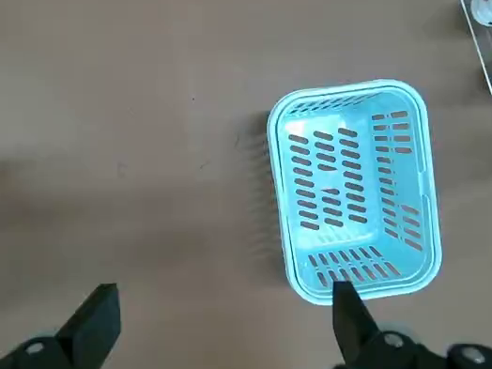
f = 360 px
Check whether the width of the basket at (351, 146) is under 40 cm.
Yep
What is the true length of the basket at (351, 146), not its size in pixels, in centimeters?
28.2 cm
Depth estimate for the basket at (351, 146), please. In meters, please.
0.595 m
